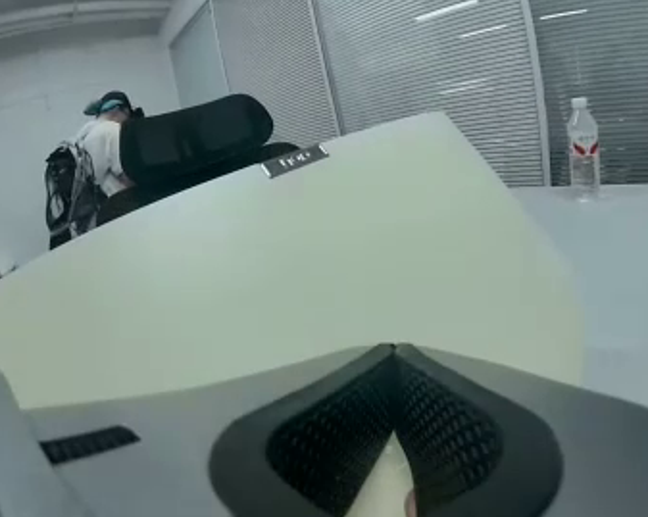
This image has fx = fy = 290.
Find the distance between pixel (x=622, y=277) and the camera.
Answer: About 0.240 meters
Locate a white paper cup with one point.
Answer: White paper cup not visible
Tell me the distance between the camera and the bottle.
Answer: About 0.372 meters
